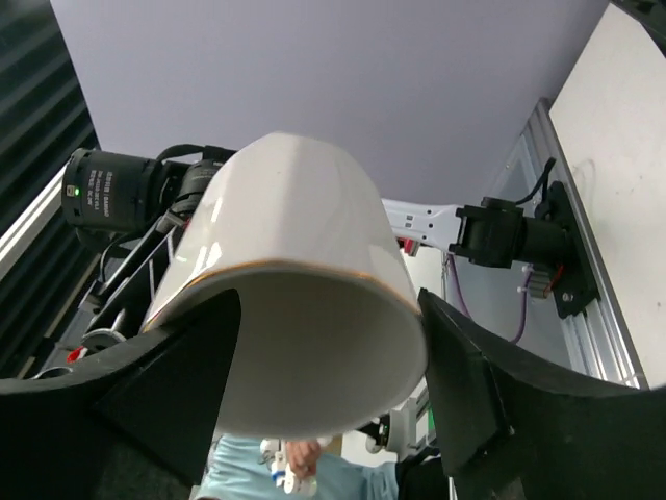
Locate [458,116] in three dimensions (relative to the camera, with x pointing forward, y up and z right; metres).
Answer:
(0.743, 0.240, 0.214)

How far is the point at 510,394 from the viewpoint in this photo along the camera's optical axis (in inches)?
2.93

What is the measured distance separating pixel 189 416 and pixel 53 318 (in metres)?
2.564

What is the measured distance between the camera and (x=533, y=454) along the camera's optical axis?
0.216 feet

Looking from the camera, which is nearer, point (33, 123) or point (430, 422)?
point (430, 422)

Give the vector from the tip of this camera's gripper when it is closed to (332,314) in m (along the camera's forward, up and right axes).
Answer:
(0.024, -0.009, 0.002)

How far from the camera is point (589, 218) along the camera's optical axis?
1.684 feet

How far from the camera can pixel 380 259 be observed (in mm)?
120

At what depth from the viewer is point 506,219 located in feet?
1.684

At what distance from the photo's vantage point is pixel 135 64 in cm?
75.0

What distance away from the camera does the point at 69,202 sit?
0.266 m

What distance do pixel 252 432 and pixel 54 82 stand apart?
2.683m

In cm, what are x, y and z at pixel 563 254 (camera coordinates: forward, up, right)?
(52.6, -0.9, 28.8)

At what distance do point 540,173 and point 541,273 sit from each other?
18.0 centimetres

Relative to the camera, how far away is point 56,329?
2.145 m

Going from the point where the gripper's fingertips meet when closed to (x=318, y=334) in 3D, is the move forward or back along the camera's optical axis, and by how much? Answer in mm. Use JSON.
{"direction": "forward", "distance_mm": 24}

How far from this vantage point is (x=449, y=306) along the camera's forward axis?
126 millimetres

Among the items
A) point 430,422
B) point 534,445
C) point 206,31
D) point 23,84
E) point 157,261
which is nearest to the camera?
point 534,445

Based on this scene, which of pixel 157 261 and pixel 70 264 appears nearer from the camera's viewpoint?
pixel 157 261

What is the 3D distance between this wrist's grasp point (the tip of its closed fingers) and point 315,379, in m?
0.036

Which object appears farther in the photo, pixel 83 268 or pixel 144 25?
pixel 83 268

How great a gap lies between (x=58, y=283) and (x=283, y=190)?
102.91 inches

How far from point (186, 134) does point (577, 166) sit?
727mm

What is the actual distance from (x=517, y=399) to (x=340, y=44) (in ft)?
2.315

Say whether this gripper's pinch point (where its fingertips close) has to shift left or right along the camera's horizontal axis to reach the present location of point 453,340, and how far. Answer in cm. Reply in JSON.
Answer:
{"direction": "right", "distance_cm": 3.6}

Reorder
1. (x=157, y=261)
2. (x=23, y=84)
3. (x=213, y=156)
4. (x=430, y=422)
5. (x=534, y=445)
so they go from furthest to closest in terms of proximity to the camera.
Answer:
1. (x=23, y=84)
2. (x=430, y=422)
3. (x=213, y=156)
4. (x=157, y=261)
5. (x=534, y=445)

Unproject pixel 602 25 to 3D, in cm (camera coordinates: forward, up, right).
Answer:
(55.6, 30.6, 35.9)
